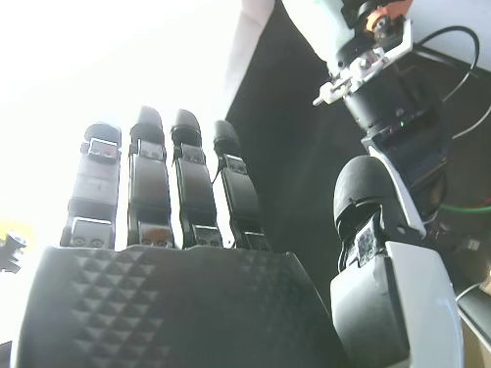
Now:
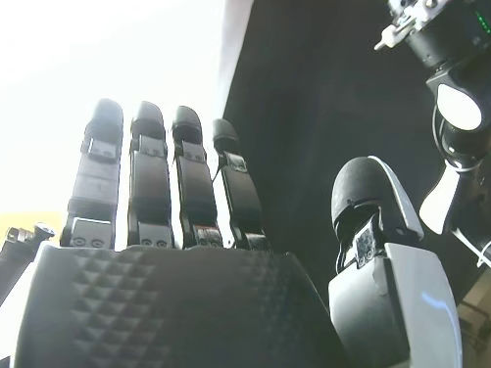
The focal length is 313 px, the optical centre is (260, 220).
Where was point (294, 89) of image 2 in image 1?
[290, 120]
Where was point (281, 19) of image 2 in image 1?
[287, 52]
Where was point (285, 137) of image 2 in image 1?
[276, 165]
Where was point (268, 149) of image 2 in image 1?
[257, 174]
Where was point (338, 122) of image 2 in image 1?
[329, 157]
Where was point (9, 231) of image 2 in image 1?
out of view
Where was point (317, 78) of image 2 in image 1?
[314, 113]
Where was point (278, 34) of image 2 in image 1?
[282, 66]
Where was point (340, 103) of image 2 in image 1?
[333, 139]
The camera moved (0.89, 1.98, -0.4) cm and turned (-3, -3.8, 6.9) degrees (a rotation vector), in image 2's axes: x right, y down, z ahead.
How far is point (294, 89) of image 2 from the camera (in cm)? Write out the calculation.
Same point in image 1: (290, 120)
Lens distortion: small
Corrected for the turn = (290, 120) rotated by (3, 3.8, -6.9) degrees = (298, 97)
Parallax in y = 97 - 89 = 8 px, too small to triangulate
Estimated depth ~ 65.8 cm
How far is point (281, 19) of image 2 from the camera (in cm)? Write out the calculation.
Same point in image 1: (287, 52)
Lens distortion: too large to triangulate
Estimated depth ~ 57.1 cm
